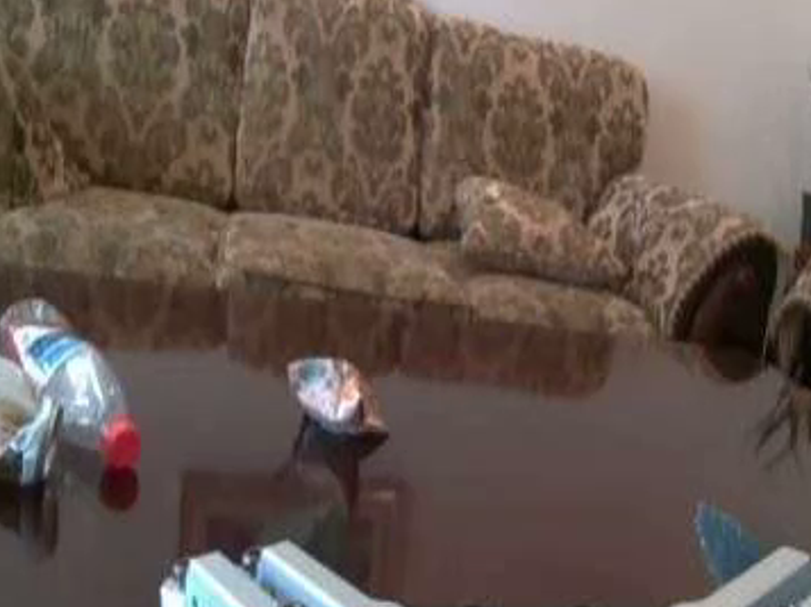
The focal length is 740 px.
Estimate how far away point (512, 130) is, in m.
2.155
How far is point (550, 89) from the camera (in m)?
2.186
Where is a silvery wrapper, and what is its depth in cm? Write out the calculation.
Location: (348, 410)
Edges: (296, 396), (375, 396)
Apparent size = 375 − 296 = 79 px
Actual size ≈ 8.0 cm
Depth = focal length × actual size ÷ apparent size = 740 × 8.0 ÷ 79 = 74.9 cm
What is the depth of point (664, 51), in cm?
257.2
